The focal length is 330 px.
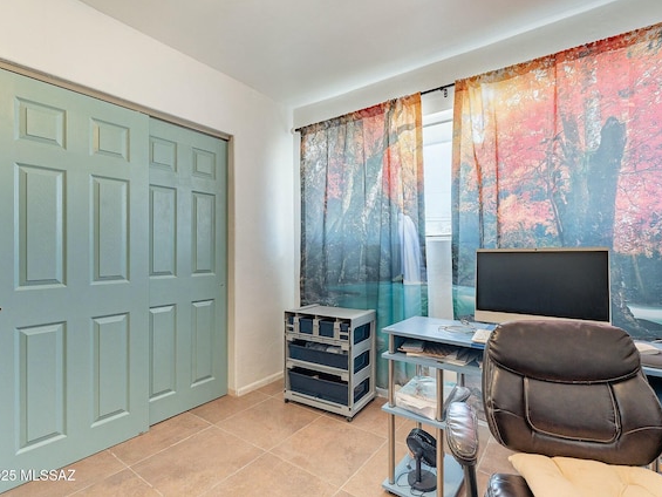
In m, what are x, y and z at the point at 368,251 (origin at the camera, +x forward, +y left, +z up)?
(2.78, -0.32, -0.02)

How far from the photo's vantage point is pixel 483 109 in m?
2.16

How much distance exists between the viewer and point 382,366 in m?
2.73

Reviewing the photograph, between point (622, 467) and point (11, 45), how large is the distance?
3181 mm

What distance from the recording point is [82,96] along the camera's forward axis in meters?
2.04

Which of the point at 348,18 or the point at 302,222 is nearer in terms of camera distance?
the point at 348,18

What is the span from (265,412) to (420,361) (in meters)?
1.46

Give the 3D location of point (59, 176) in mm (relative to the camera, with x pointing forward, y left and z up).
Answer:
(1956, 1521, 404)

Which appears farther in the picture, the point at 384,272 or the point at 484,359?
the point at 384,272

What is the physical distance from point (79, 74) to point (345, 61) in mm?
1681

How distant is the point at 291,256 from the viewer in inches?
133

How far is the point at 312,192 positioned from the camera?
3.14 m

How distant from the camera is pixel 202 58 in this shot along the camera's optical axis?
252 cm

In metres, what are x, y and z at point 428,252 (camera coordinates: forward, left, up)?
(2.51, -0.74, -0.03)

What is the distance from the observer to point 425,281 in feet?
8.12

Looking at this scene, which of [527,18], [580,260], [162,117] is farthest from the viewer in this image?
[162,117]

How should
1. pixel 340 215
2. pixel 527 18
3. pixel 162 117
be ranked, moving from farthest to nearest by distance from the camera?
pixel 340 215 → pixel 162 117 → pixel 527 18

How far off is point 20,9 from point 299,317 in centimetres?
241

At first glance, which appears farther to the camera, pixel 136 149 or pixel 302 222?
pixel 302 222

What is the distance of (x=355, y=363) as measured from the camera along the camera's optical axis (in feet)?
8.22

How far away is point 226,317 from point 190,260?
0.58 metres

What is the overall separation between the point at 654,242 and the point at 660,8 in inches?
48.3

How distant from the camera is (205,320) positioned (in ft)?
8.94
